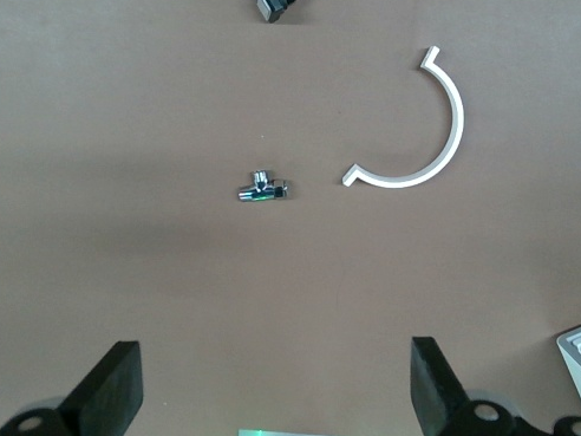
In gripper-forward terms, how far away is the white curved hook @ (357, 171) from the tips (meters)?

0.407

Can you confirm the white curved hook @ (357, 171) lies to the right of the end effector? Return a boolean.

true

